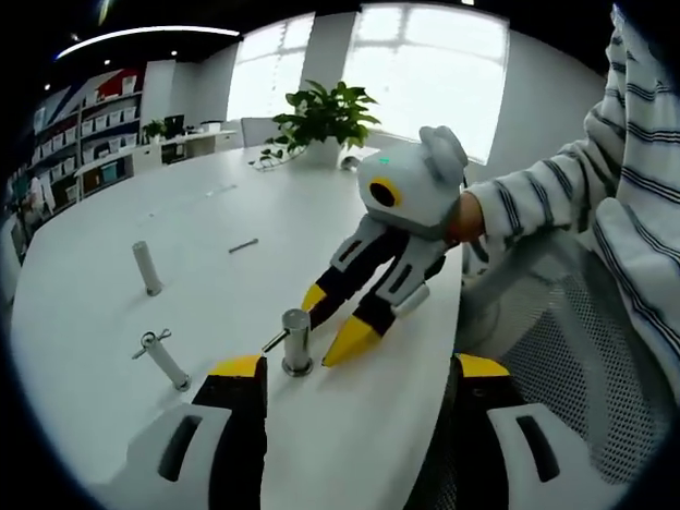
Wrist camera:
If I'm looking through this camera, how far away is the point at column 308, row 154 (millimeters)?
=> 867 mm.
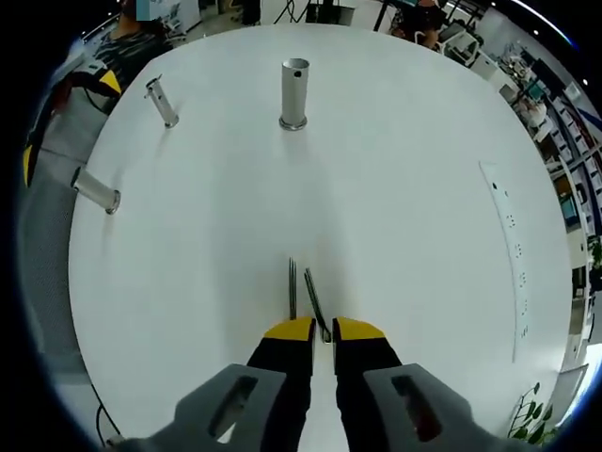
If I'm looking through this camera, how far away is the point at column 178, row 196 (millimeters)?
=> 135 mm.
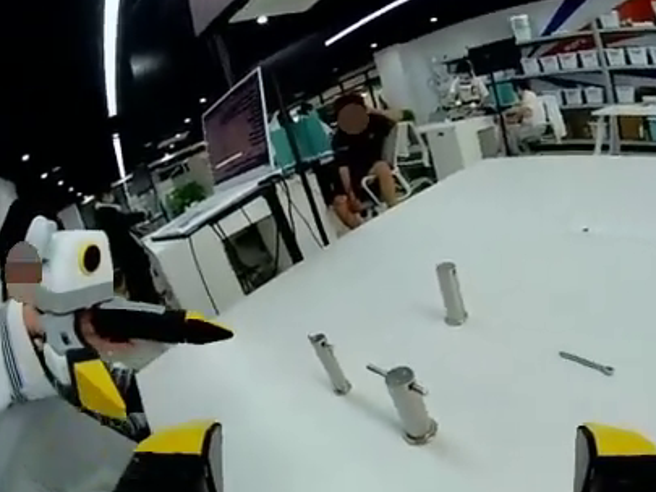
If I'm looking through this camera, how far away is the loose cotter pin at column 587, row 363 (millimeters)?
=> 206 mm.
